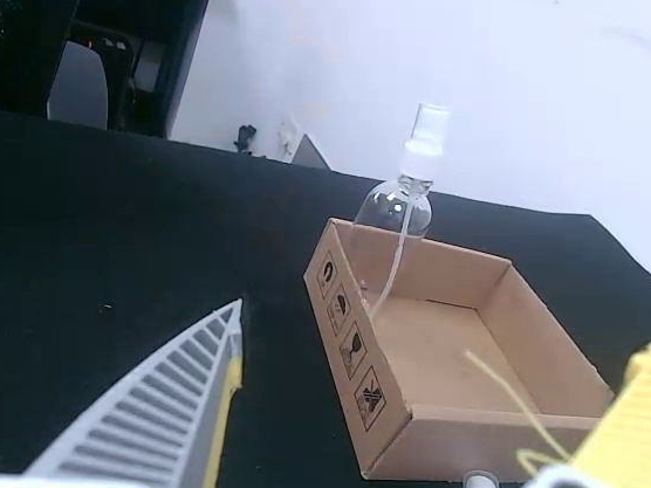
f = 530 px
Judge whether pixel (x=312, y=86) lies more than 2.6 meters away from the camera. Nope
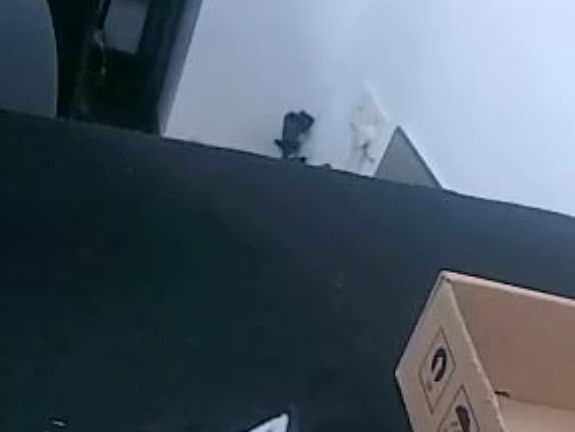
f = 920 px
Judge whether pixel (x=29, y=400) lies more than 0.52 meters away from the camera. Nope
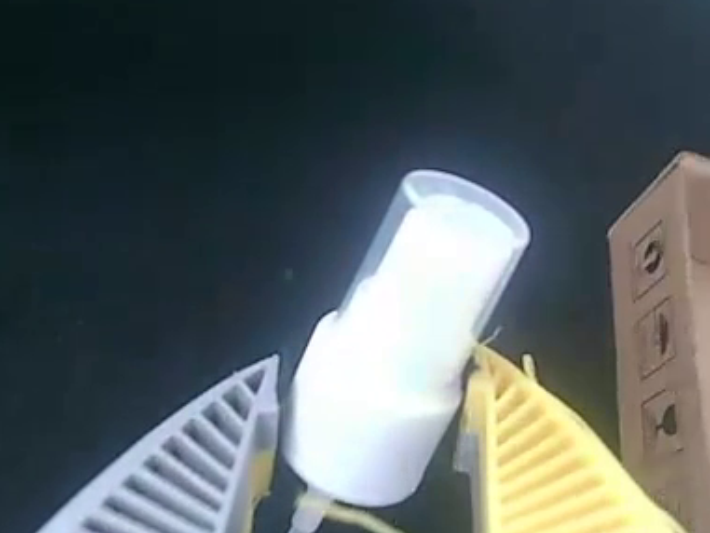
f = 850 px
Judge whether pixel (x=563, y=286) lies more than 0.2 meters away from the camera. Yep
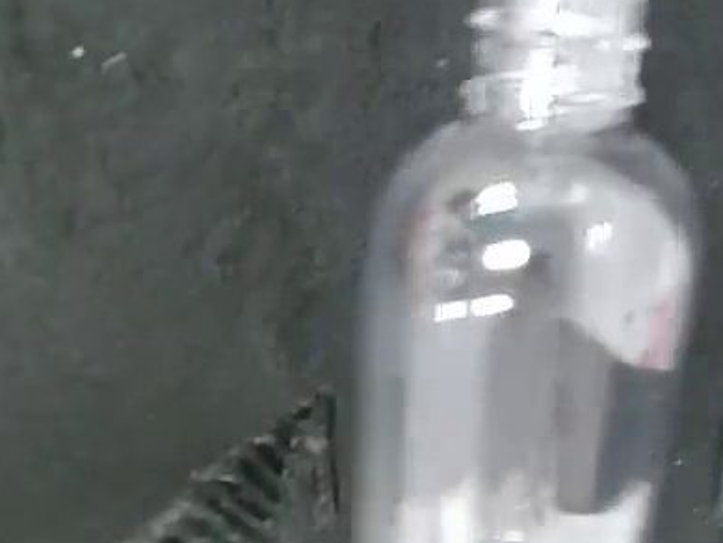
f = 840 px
Judge whether pixel (x=285, y=183) lies more than 0.19 meters away from the camera. Nope
